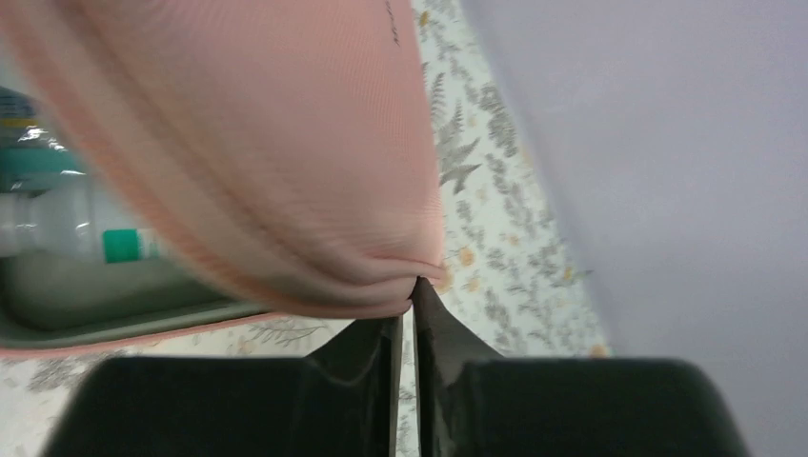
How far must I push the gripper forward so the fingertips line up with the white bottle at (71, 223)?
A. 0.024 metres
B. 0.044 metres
B. 0.044 metres

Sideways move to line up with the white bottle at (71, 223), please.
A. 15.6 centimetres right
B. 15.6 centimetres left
B. 15.6 centimetres left

